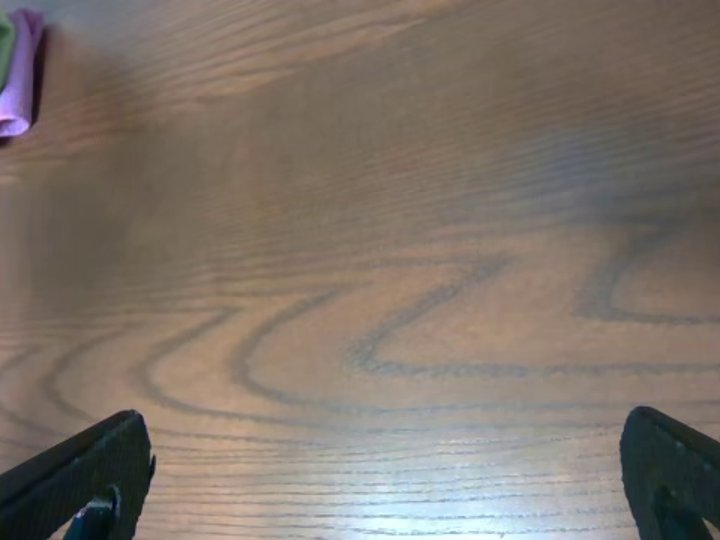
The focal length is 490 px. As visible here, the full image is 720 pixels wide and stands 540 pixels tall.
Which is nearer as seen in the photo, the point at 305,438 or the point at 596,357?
the point at 596,357

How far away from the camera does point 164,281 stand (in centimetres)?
39.3

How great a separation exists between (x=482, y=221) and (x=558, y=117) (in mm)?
75

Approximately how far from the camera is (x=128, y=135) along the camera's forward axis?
0.451m

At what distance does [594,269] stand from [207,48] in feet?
1.202

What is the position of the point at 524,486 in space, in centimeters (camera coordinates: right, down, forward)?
(8.6, 11.3, 24.9)

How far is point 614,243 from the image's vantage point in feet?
0.830

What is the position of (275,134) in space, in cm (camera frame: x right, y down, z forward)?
(-6.4, -10.4, 37.3)

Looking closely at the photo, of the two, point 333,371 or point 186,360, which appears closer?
point 333,371

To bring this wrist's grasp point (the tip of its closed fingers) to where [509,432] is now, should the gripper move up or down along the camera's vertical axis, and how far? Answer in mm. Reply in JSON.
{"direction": "down", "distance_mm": 53}

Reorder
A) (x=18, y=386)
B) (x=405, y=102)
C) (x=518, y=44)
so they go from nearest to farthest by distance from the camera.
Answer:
(x=518, y=44), (x=405, y=102), (x=18, y=386)

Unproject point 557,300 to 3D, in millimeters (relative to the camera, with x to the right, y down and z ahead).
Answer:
(107, 17, 260)

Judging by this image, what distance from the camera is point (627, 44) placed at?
0.270 meters

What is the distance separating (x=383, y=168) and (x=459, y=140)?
53mm

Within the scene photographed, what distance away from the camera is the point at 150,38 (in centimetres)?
46.7

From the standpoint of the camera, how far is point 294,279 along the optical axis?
1.108 feet

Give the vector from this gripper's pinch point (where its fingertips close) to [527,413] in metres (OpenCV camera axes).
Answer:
(0.086, 0.042, 0.161)

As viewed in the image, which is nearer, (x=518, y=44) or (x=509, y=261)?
(x=509, y=261)

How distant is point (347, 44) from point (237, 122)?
10.6 cm

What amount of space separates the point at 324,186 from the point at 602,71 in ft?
0.614

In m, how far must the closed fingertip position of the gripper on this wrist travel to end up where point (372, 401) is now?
0.206

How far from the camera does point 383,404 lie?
11.50 inches

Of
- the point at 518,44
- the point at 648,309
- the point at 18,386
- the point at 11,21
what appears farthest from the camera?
the point at 11,21

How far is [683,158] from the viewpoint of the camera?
0.246 m

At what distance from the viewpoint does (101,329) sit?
414 millimetres

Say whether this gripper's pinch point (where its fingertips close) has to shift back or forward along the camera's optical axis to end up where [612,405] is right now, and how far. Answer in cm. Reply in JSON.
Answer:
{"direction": "forward", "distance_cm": 14.4}

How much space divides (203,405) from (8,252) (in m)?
0.303
